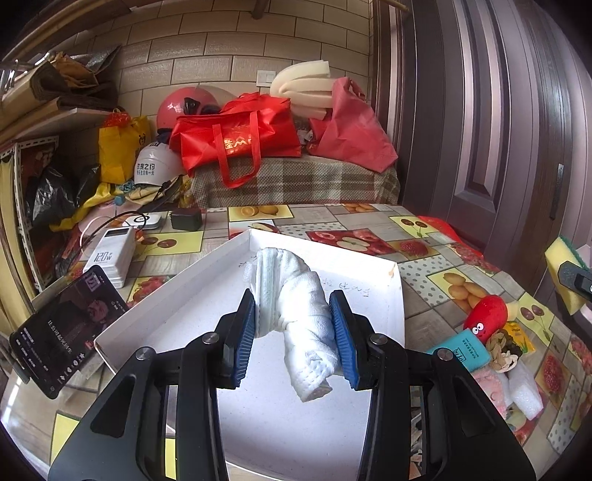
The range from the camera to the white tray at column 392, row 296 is 28.4 cm.
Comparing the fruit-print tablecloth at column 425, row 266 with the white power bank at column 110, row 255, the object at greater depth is the fruit-print tablecloth.
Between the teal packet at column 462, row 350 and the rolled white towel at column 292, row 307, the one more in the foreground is the rolled white towel.
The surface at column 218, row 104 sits 70.6 cm from the camera.
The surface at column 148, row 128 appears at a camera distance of 70.0 cm.
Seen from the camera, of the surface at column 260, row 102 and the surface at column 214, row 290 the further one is the surface at column 260, row 102.
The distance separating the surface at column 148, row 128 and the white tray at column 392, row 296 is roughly 98.3 cm.
